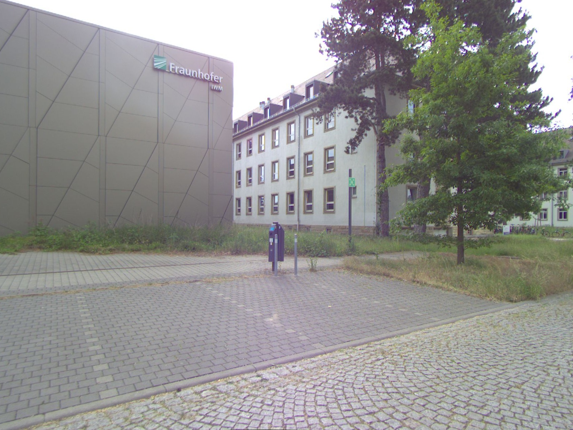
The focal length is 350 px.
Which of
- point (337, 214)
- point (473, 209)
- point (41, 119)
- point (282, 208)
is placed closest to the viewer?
point (473, 209)

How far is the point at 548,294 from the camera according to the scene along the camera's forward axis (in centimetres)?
801

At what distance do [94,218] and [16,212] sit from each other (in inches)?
117

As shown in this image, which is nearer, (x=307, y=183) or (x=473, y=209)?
(x=473, y=209)

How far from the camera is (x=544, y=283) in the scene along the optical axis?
847 cm

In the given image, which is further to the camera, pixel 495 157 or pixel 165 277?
pixel 495 157

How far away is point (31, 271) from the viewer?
8.57 meters

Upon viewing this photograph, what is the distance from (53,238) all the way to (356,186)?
21.1 meters

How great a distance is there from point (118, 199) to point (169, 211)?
8.36 ft

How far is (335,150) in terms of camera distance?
1194 inches

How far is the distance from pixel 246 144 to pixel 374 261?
35.1 m

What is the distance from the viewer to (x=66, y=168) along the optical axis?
15479mm

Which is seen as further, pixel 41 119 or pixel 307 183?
pixel 307 183

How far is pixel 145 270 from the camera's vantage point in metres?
9.17

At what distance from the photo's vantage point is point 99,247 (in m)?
12.7

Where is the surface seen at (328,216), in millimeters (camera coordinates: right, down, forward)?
(3606, 149, 30977)

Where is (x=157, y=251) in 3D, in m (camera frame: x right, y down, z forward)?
(-4.81, 1.31, 12.87)

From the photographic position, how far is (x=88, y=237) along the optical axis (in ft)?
44.6

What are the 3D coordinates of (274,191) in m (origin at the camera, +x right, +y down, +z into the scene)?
(-1.39, -2.43, 38.52)

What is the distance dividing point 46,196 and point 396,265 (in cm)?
1470

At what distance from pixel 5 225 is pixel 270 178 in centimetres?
2692

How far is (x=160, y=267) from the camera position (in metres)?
9.82

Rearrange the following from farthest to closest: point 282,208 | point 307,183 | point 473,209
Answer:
point 282,208
point 307,183
point 473,209
